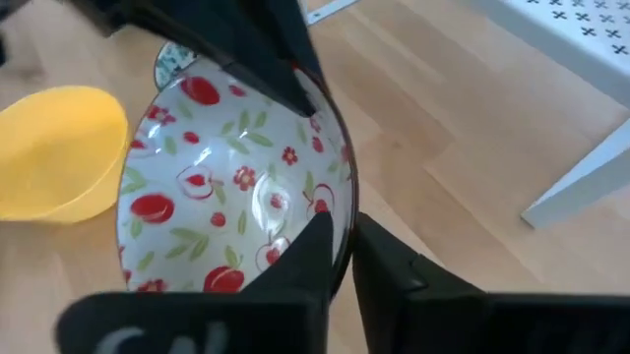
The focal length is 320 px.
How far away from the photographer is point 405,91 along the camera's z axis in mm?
347

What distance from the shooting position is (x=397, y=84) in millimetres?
354

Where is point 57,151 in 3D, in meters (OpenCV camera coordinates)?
(-0.244, -0.025, 0.301)

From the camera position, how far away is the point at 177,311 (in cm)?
3.5

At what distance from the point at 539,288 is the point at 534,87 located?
0.707ft

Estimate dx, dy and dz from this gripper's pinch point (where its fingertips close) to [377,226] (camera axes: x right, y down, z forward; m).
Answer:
(0.008, -0.005, -0.017)

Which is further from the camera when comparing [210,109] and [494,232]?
[494,232]

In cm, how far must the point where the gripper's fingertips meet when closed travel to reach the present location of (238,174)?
7.9

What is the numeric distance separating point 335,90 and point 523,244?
0.232 meters

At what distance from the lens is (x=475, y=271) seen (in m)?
0.247

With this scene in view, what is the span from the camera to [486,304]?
0.038m

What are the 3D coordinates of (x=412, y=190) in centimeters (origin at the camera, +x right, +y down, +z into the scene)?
(8.9, 1.1, 28.7)

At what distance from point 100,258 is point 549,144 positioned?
1.392ft

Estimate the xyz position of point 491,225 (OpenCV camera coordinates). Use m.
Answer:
(0.148, 0.040, 0.265)

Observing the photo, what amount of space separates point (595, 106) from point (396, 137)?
0.202 meters

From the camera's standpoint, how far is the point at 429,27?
1.309ft

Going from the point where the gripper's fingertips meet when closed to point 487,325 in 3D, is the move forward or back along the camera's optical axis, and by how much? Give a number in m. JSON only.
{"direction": "back", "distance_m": 0.071}

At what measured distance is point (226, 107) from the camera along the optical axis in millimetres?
161

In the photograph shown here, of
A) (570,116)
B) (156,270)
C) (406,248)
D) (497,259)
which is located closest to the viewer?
(406,248)

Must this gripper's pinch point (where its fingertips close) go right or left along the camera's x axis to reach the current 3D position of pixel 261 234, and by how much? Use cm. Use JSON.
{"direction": "left", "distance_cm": 3.7}

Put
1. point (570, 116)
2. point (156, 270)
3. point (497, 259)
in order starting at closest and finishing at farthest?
point (156, 270)
point (497, 259)
point (570, 116)

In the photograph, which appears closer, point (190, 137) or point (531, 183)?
point (190, 137)

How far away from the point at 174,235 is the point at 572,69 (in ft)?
0.736

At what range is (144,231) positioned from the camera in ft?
0.501

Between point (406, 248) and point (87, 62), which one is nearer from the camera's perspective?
point (406, 248)

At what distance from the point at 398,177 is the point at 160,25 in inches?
9.05

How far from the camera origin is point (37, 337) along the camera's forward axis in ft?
0.825
